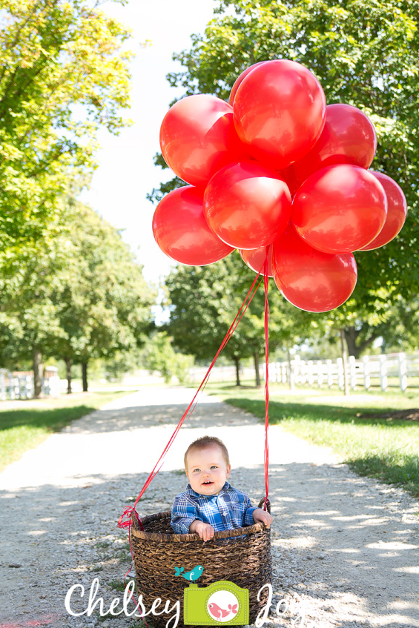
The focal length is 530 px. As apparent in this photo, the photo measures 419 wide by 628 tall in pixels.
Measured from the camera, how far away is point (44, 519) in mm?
5349

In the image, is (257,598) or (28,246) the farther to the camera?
(28,246)

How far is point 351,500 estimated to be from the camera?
17.5 feet

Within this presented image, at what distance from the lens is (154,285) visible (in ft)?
96.8

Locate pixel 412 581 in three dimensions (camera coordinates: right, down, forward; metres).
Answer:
(1.28, 1.69, 3.34)

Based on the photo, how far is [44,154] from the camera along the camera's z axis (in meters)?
11.6

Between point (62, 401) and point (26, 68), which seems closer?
point (26, 68)

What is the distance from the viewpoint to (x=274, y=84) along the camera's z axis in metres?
3.00

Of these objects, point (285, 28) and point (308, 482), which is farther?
point (285, 28)

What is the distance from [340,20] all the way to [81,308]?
1920 cm

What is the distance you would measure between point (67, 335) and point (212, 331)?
7198mm

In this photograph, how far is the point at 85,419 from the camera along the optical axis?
15311 millimetres

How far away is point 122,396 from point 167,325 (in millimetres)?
4534

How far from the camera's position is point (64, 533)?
4.86 m

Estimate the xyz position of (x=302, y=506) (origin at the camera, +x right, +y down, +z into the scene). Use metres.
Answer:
(0.93, 1.92, 5.29)

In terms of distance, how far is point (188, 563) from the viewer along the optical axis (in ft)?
9.30

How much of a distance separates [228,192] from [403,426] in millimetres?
7720

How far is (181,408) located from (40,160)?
882cm

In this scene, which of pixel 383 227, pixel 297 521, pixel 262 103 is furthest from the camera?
pixel 297 521

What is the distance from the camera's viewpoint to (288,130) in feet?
9.89

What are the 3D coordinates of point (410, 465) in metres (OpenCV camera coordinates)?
(2.31, 1.74, 6.09)

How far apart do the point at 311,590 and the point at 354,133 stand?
2.88 metres

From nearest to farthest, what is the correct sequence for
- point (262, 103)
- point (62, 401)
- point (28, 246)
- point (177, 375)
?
point (262, 103), point (28, 246), point (62, 401), point (177, 375)
